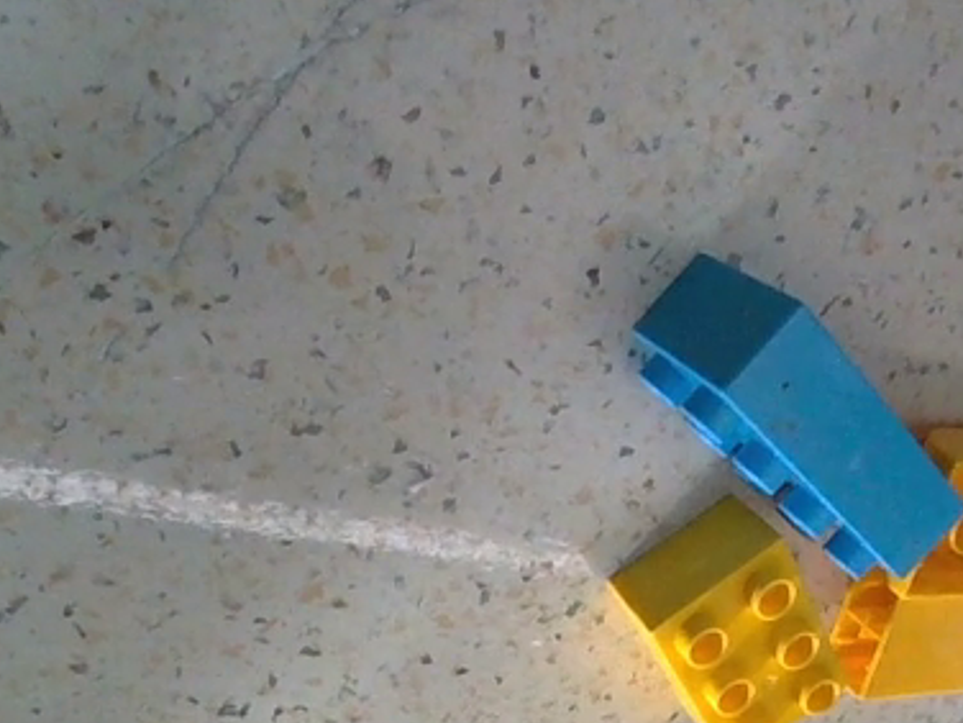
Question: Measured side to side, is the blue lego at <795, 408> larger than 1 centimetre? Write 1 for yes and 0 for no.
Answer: 1

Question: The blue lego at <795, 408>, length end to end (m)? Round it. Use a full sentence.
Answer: At full length, the blue lego at <795, 408> measures close to 0.07 metres.

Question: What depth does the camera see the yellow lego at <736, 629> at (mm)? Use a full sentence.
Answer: Looking through the camera, the yellow lego at <736, 629> is about 194 millimetres away.

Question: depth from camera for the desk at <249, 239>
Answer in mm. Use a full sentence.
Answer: The distance from the camera to the desk at <249, 239> is 148 millimetres.

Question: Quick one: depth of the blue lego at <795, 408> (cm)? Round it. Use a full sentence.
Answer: From the lens, the blue lego at <795, 408> is about 16 centimetres away.

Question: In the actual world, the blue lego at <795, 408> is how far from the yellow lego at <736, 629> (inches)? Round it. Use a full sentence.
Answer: Measured in 3D, the distance from the blue lego at <795, 408> to the yellow lego at <736, 629> is 2 inches.

